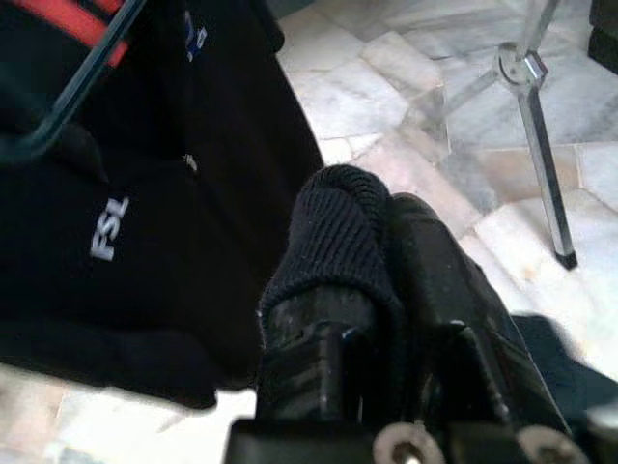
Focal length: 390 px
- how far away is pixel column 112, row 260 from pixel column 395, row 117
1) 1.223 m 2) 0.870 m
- 2
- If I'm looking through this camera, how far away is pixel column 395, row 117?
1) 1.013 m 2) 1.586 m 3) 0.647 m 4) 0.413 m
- 1
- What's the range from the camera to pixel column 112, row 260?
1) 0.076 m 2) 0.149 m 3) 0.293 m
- 3
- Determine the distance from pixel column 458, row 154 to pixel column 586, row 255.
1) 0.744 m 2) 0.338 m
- 2
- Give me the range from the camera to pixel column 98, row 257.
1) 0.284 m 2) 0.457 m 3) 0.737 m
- 1
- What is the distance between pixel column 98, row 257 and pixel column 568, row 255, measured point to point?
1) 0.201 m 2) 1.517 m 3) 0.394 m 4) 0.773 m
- 4
